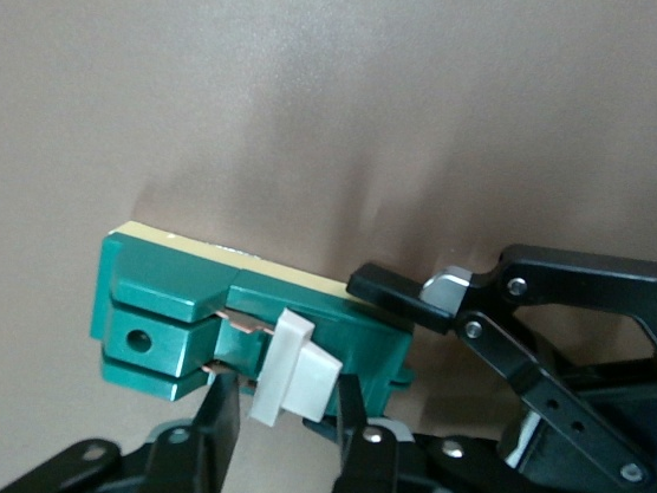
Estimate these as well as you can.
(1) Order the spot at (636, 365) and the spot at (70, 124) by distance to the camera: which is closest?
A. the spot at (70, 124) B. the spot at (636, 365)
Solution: B. the spot at (636, 365)
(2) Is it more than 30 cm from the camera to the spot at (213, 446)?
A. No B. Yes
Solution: A. No
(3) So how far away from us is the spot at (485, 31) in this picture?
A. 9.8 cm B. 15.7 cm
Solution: B. 15.7 cm
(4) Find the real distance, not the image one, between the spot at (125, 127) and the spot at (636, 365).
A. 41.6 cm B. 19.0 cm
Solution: B. 19.0 cm
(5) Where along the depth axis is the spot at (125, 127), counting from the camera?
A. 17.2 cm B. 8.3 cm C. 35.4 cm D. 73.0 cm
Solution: A. 17.2 cm
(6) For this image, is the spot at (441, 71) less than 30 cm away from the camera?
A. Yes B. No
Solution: A. Yes
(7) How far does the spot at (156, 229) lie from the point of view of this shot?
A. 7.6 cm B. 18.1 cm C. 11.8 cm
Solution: B. 18.1 cm
